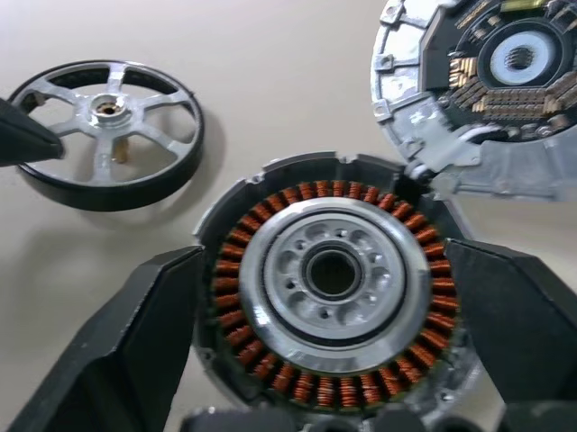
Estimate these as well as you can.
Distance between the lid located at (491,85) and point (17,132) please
The straight-line distance between the lid located at (491,85) and point (17,132) is 15.1 cm.
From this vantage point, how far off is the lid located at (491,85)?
The distance between the lens and the lid located at (491,85) is 11.6 cm.
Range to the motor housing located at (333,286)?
In this image, the depth of the motor housing located at (333,286) is roughly 11.6 cm.
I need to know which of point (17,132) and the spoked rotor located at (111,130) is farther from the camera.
Checking point (17,132) against the spoked rotor located at (111,130), the farther from the camera turns out to be the spoked rotor located at (111,130).
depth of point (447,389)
Point (447,389) appears at a camera distance of 9.9 cm.
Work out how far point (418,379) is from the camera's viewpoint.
The range from the camera to point (418,379) is 10.1 cm.
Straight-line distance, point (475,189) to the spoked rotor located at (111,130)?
The distance of point (475,189) from the spoked rotor located at (111,130) is about 14.4 cm.
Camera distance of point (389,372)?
The estimated depth of point (389,372) from the camera is 10.2 cm.
